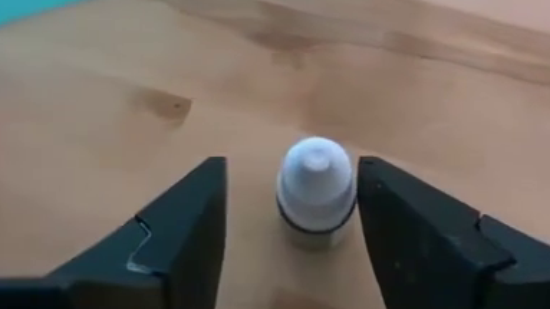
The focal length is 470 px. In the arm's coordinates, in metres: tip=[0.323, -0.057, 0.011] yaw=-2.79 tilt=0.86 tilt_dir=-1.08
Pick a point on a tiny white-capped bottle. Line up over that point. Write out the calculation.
Tiny white-capped bottle: pixel (313, 191)
Spot straight below the gripper: (303, 183)
Error right in the picture ~ 0.003 m
Error up in the picture ~ -0.002 m
Picture right, in the arm's axes = (cos(yaw), sin(yaw)) = (cos(-2.79), sin(-2.79)) = (-0.939, -0.344)
Picture up, in the arm's axes = (-sin(yaw), cos(yaw)) = (0.344, -0.939)
Move = error right * picture right + error up * picture up = 0.003 * (-0.939, -0.344) + (-0.002) * (0.344, -0.939) = (-0.004, 0.001) m
New position = tip + move = (0.323, -0.057) + (-0.004, 0.001) = (0.319, -0.056) m
Length of the move = sqrt((-0.004)**2 + 0.001**2) = 0.004 m
Lined up before the move (within 0.02 m)? 0.004 < 0.02, so yes
